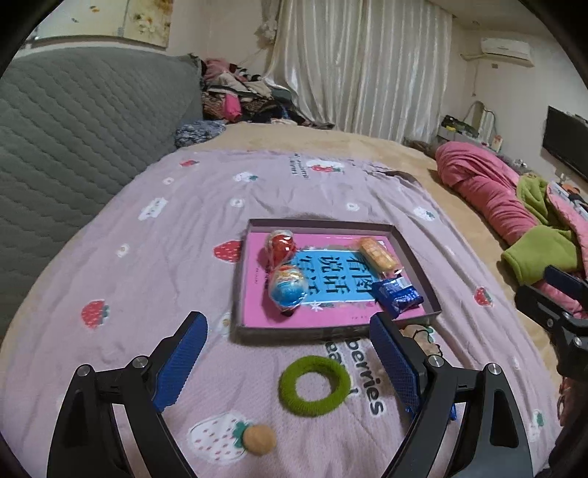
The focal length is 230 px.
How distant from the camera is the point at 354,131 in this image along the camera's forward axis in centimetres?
233.3

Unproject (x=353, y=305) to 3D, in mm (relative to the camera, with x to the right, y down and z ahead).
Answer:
(94, 80, 324)

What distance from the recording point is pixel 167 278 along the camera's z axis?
1.054 feet

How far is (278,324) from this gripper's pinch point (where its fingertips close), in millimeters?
176

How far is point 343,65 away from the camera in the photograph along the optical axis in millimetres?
1810

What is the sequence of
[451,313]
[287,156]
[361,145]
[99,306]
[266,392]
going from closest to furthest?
1. [266,392]
2. [99,306]
3. [451,313]
4. [287,156]
5. [361,145]

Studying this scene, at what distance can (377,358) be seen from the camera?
25.7 centimetres

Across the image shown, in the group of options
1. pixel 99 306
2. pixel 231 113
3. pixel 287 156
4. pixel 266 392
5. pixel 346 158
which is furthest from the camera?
pixel 231 113

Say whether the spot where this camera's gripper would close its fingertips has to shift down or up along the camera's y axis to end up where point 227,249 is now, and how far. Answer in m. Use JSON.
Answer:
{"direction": "up", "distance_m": 0.038}

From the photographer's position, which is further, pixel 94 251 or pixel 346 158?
pixel 346 158

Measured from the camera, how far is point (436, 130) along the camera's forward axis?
7.543ft

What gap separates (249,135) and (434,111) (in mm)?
2669

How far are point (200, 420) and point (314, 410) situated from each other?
0.396 feet

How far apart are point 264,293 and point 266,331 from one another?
0.076 meters

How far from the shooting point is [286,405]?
207 millimetres

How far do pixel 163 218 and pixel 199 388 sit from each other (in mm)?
365

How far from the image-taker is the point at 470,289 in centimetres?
35.0

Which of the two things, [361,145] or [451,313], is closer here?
[451,313]

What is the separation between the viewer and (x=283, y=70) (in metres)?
1.846

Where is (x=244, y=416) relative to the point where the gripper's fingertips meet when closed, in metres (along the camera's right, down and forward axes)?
(-0.048, 0.139, 0.060)

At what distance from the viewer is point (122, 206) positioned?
45.3 centimetres

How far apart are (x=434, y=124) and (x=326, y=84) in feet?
5.188

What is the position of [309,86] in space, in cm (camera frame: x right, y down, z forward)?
(20.6, -177.8, 196.7)

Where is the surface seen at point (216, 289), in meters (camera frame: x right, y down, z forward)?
(-0.110, 0.056, 0.325)

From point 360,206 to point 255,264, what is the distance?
310mm

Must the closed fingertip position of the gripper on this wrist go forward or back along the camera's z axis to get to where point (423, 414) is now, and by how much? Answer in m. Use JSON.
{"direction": "back", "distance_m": 0.084}

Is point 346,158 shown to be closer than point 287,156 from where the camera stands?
No
